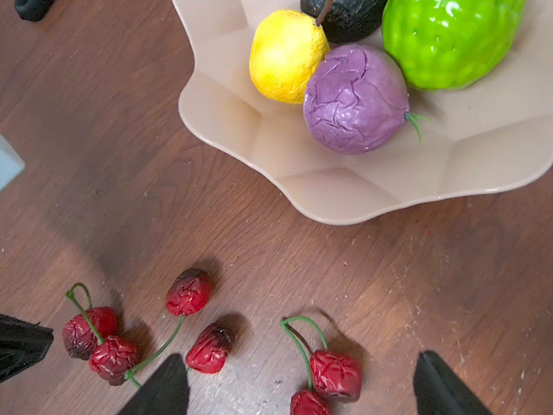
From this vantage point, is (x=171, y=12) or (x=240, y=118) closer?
(x=240, y=118)

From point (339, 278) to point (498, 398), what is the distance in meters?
0.11

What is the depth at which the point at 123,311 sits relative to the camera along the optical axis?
10.27 inches

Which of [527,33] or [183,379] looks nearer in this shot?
[183,379]

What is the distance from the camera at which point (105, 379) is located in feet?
0.77

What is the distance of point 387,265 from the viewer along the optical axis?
0.708 ft

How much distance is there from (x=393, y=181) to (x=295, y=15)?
0.11 meters

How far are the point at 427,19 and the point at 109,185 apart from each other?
0.26 metres

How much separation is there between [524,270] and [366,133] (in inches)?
5.06

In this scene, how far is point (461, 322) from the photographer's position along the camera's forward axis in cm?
20.0

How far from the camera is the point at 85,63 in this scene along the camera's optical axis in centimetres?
31.2

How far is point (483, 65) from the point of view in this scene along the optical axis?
0.558 ft

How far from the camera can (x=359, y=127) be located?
0.17 metres

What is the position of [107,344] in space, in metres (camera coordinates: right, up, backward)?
(-0.110, -0.083, -0.235)

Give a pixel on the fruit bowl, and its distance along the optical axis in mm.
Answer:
(358, 201), 171 mm

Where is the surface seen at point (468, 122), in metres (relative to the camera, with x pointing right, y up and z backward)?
(0.117, 0.048, -0.190)

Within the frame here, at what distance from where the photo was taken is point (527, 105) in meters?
0.17
